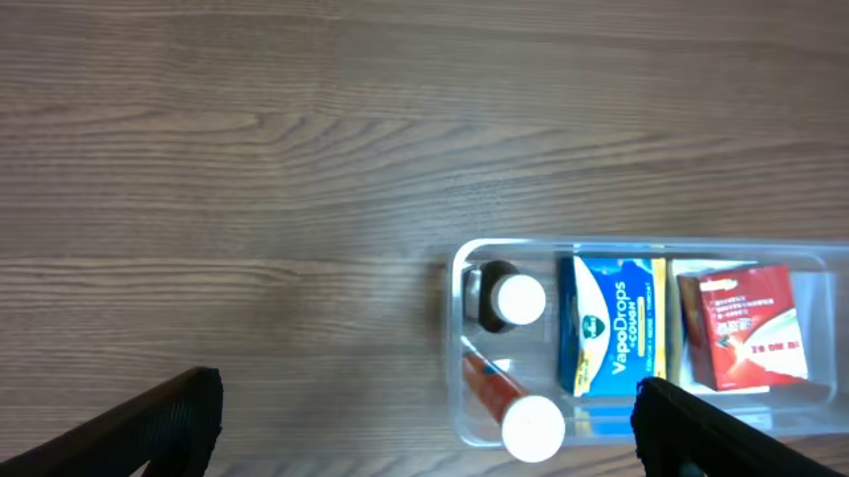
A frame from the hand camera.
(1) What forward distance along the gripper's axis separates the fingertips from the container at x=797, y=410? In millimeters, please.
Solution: 166 millimeters along the approach axis.
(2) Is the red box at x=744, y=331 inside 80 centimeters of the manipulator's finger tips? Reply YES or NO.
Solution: YES.
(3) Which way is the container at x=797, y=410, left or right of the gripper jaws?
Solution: right
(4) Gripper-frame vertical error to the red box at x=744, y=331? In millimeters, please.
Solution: Go 130 millimeters down.
